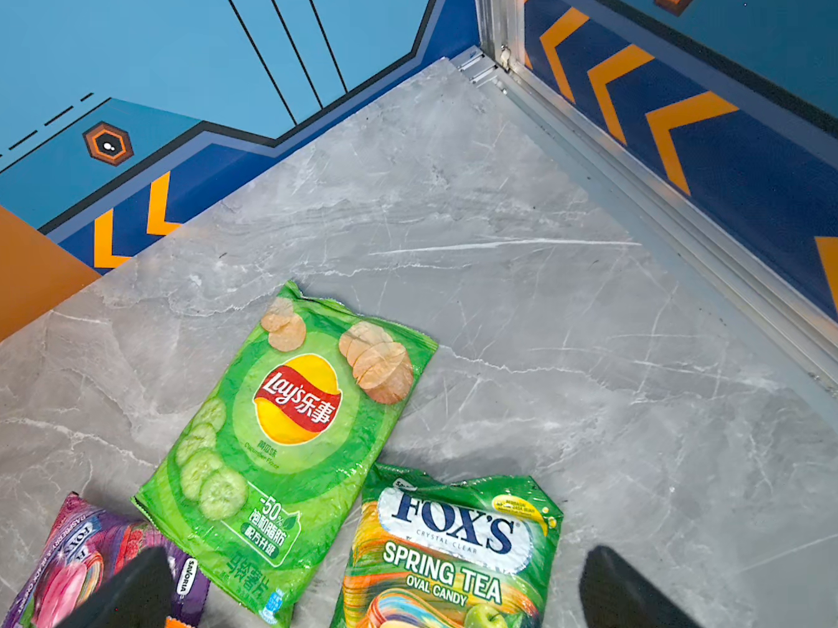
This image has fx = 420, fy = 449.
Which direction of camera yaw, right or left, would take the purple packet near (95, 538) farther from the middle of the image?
right
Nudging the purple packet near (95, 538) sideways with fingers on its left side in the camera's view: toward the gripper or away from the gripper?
toward the gripper
